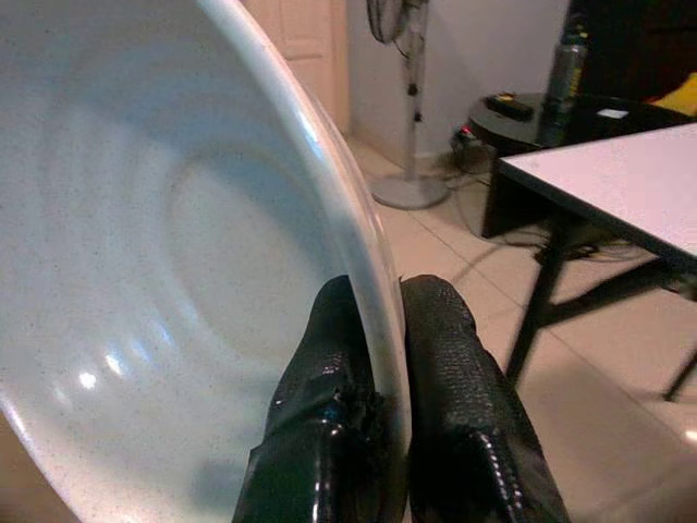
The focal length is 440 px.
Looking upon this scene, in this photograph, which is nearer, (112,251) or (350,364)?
(350,364)

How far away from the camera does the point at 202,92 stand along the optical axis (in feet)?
0.339

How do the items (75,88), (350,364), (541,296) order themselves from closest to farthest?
(350,364) < (75,88) < (541,296)

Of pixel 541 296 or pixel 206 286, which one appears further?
pixel 541 296

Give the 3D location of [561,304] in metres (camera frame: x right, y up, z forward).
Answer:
(0.308, -0.068, 0.643)

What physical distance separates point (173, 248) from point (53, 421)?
0.072 meters

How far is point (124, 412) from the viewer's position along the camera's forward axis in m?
0.151

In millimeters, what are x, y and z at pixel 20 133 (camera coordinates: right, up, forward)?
(-93, 35, 125)

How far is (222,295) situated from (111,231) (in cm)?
4.2

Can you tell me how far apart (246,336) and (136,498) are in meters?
0.063

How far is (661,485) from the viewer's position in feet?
2.806

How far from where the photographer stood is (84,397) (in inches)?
5.97

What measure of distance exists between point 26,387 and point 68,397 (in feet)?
0.043

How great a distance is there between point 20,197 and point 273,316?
0.086m

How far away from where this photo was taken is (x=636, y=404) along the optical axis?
98.8 centimetres

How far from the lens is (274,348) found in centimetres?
13.3

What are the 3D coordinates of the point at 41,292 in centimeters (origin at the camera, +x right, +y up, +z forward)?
(-10.3, -1.2, 14.8)

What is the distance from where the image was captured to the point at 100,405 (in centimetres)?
15.2

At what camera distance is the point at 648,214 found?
426 millimetres

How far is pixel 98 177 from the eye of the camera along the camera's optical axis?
5.23 inches

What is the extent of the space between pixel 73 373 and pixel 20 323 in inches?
0.95

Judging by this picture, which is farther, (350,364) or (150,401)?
(150,401)

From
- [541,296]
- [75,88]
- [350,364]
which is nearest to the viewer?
[350,364]
